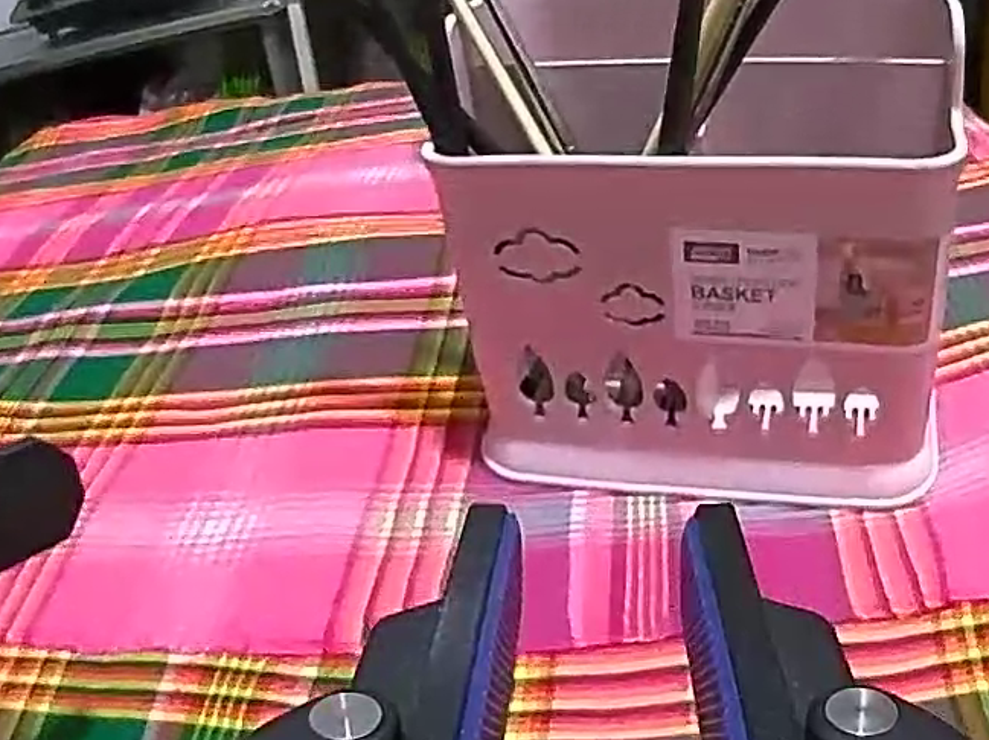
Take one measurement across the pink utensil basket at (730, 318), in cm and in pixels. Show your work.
Actual span ≈ 13.6 cm
Opposite edges: (447, 236), (950, 236)
Span in pixels = 950 - 447 = 503 px
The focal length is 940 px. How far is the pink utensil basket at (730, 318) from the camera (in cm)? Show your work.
Depth = focal length × actual span / span in pixels = 940 × 13.6 / 503 = 25.4 cm
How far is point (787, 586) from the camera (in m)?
0.24
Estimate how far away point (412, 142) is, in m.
0.57
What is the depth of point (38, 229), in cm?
53.5
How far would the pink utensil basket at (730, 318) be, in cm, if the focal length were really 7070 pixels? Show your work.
Depth = focal length × actual span / span in pixels = 7070 × 13.6 / 503 = 191.2 cm
